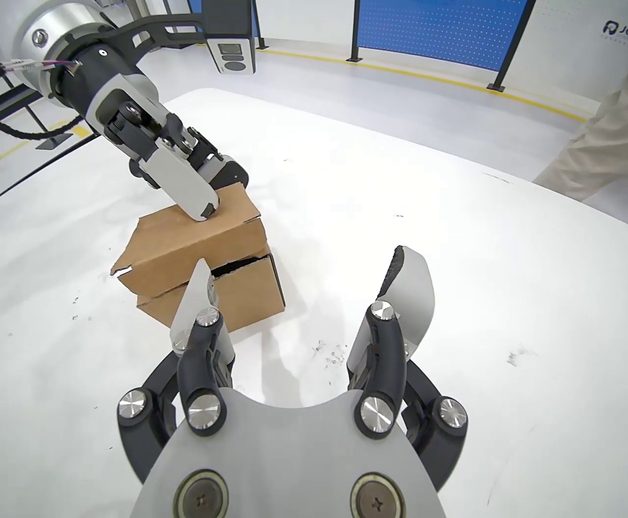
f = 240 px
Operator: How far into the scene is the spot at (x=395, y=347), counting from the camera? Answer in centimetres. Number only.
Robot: 7.1
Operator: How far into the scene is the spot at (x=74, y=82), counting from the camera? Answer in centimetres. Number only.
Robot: 14.9
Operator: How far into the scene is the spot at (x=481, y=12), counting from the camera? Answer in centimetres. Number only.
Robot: 155.4
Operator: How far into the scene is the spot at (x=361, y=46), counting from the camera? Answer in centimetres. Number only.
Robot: 228.3
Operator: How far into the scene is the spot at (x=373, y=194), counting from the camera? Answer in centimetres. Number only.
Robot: 28.2
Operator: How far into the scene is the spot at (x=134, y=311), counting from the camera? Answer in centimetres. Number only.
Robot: 22.0
